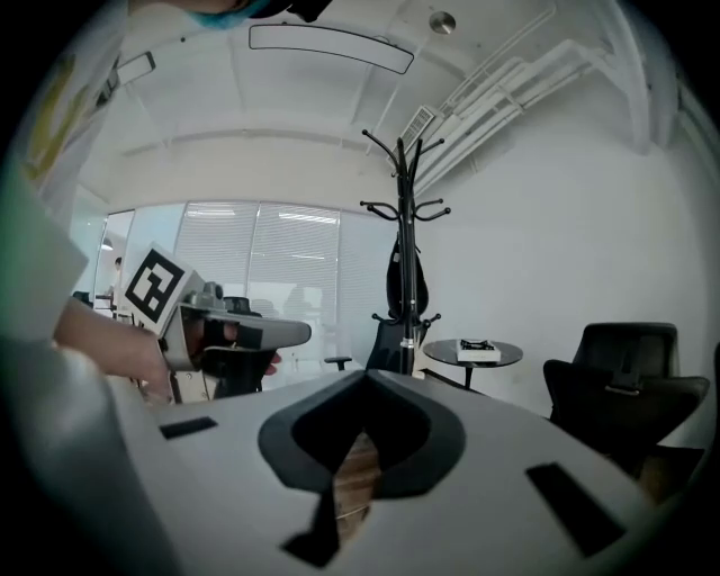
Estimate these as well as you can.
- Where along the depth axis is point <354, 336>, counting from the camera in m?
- 2.12 m
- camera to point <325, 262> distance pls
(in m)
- 2.08 m
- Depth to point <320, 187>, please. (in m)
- 2.10 m
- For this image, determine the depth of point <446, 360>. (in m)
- 1.01 m
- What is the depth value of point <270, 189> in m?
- 1.90 m
